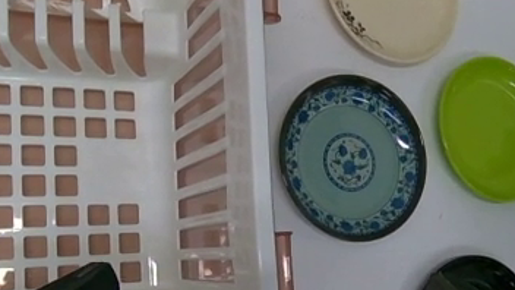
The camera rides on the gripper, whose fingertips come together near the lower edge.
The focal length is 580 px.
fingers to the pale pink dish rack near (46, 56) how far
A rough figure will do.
The fingertips are 322 mm from the pale pink dish rack.
